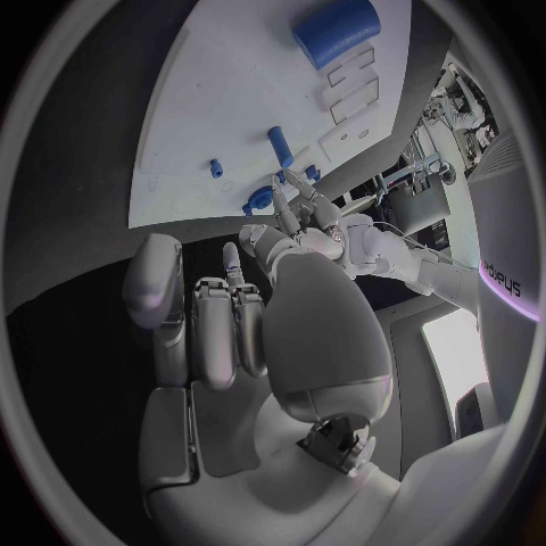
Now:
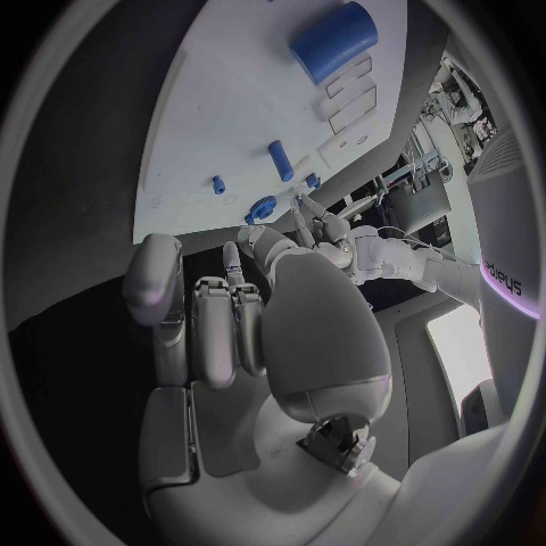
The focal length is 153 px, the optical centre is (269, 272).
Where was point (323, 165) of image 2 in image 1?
[323, 157]
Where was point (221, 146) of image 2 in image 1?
[220, 127]
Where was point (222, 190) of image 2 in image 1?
[219, 173]
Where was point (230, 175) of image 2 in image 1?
[228, 159]
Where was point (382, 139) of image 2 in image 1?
[384, 135]
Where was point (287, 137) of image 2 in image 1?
[287, 124]
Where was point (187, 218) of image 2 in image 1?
[183, 204]
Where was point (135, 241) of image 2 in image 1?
[131, 225]
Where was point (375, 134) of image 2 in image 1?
[377, 130]
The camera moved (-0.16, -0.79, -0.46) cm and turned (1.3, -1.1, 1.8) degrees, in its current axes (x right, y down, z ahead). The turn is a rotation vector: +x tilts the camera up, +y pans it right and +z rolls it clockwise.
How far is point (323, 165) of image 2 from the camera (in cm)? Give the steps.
Match in image 1: (323, 157)
Lens distortion: too large to triangulate
Estimated depth: about 27.0 cm
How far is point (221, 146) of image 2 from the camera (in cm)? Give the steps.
Match in image 1: (220, 127)
Lens distortion: too large to triangulate
Estimated depth: about 12.1 cm
